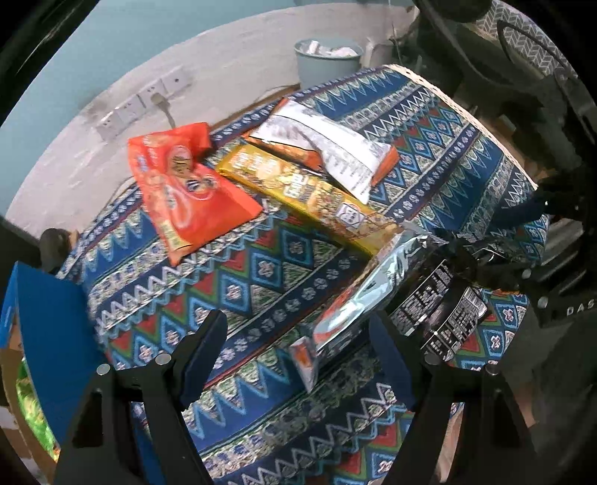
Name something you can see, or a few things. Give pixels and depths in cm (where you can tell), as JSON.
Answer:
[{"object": "silver pack", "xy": [365, 298], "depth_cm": 14.3}, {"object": "green bag", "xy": [30, 403]}, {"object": "patterned blue cloth", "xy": [261, 283], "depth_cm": 20.2}, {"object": "pale bin", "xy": [328, 56], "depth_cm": 54.4}, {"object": "long yellow pack", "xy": [309, 190], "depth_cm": 20.1}, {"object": "white-and-orange bag", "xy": [324, 145], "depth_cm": 19.1}]

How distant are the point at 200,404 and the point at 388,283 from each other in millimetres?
180

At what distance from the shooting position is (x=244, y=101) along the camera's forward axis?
2.436 feet

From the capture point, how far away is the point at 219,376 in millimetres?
166

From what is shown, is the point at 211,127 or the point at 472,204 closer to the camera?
the point at 472,204

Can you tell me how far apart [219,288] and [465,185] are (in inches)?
12.36

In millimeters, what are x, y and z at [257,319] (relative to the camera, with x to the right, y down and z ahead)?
(-34, 59, 189)

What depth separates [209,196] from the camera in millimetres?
195

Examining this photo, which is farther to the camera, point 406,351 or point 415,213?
point 415,213

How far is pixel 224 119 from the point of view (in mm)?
758

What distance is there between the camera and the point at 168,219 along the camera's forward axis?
187mm

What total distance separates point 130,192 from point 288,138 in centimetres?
19.8

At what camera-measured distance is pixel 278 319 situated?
190 millimetres

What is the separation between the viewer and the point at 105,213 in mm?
210

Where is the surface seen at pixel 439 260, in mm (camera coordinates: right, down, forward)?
(121, 8, 168)

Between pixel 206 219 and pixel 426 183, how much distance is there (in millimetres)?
248

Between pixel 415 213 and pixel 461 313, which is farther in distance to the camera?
pixel 415 213

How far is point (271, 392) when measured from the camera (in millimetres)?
162
